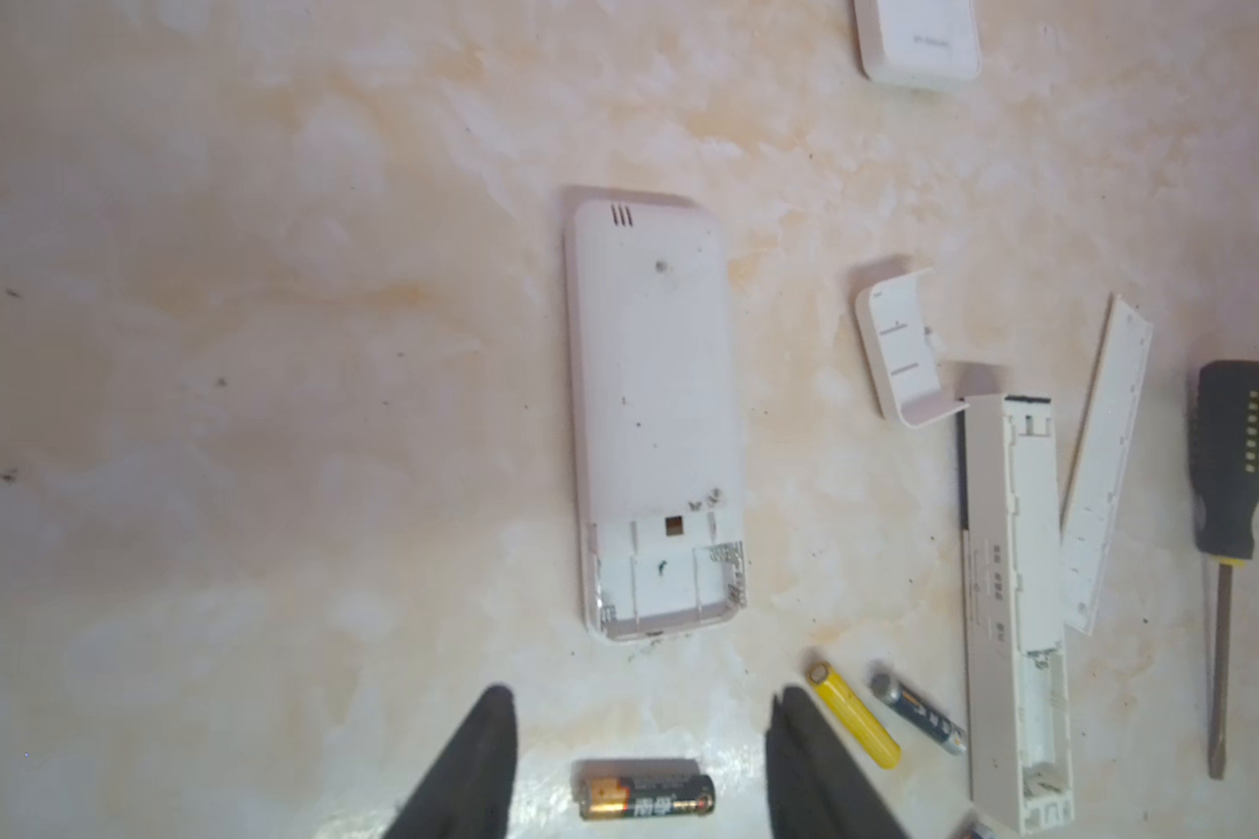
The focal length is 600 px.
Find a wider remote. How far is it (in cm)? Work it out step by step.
Location: (655, 421)
Edge pixels: (572, 416), (738, 407)
Apparent size = √((738 − 572)² + (416 − 407)²) = 166 px
True size ≈ 5.4 cm
Depth = focal length × true size ÷ apparent size = 600 × 5.4 ÷ 166 = 19.5 cm
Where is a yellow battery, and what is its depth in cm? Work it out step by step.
Location: (852, 713)
Edge pixels: (810, 663), (896, 765)
Apparent size = √((896 − 810)² + (765 − 663)²) = 133 px
True size ≈ 4.5 cm
Depth = focal length × true size ÷ apparent size = 600 × 4.5 ÷ 133 = 20.3 cm
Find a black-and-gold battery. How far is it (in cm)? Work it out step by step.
Location: (646, 797)
Edge pixels: (578, 798), (714, 795)
Apparent size = √((714 − 578)² + (798 − 795)²) = 136 px
True size ≈ 4.3 cm
Depth = focal length × true size ÷ apparent size = 600 × 4.3 ÷ 136 = 19.0 cm
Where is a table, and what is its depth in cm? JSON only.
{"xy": [181, 313], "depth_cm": 15.6}
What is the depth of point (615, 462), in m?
0.177
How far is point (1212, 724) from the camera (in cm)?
29.3
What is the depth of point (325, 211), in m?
0.171
